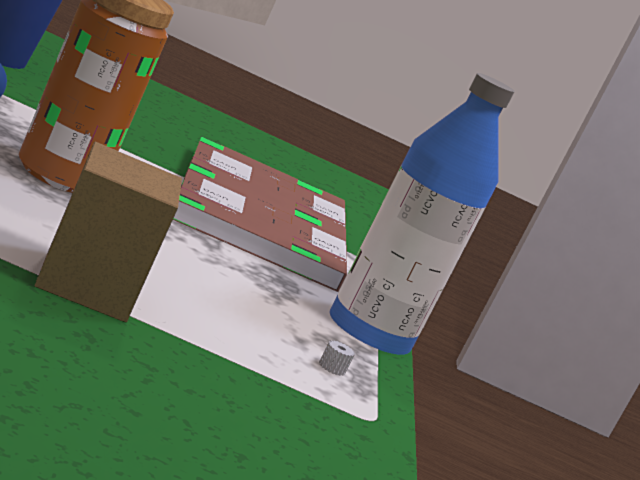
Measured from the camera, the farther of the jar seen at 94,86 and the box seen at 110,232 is the jar.
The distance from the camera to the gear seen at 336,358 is 93.0 cm.
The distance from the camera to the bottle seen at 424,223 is 98.8 cm.
